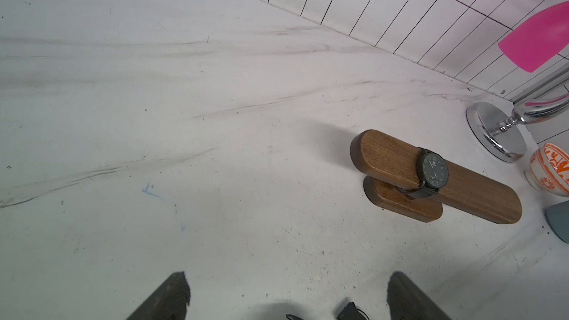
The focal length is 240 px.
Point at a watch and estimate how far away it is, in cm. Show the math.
Location: (430, 164)
Edge pixels: (414, 198), (439, 155)
Apparent size = sqrt((439 - 414)^2 + (198 - 155)^2) = 50 px
True size: about 5.6 cm
Depth = focal length * true size / apparent size = 240 * 5.6 / 50 = 26.9 cm
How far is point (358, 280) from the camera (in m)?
0.28
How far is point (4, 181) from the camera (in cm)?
20.2
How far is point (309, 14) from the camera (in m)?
0.52
